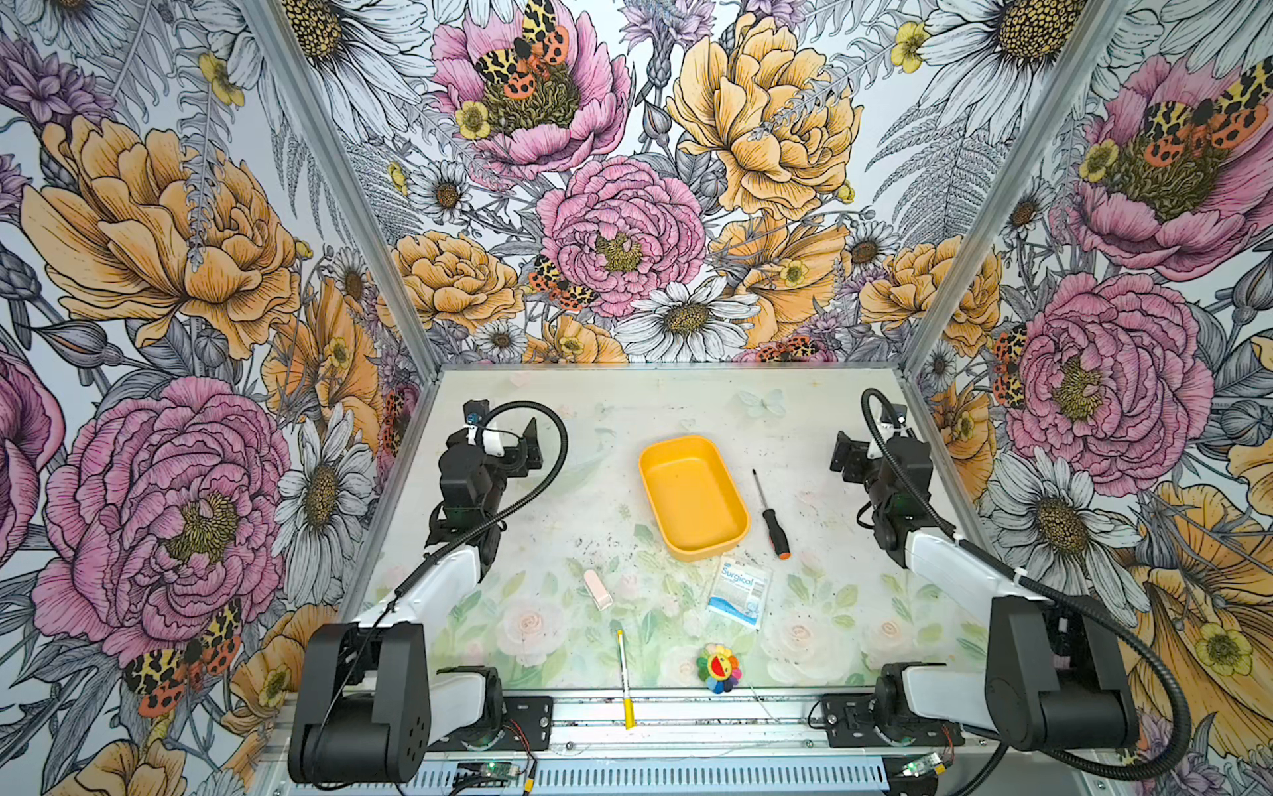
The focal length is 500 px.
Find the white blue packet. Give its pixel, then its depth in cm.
(740, 592), 87.8 cm
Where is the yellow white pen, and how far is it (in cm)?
(629, 708), 76.6 cm
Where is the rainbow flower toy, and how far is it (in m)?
(717, 665), 0.795 m
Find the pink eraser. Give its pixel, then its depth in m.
(597, 591), 0.857 m
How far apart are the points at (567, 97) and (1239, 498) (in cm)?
105.3
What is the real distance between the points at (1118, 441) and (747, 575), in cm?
58.6
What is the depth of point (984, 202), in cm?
96.3
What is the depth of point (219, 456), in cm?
66.1
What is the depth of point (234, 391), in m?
0.684
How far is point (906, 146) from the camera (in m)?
0.890
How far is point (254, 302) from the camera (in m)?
0.715
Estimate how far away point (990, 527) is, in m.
1.003
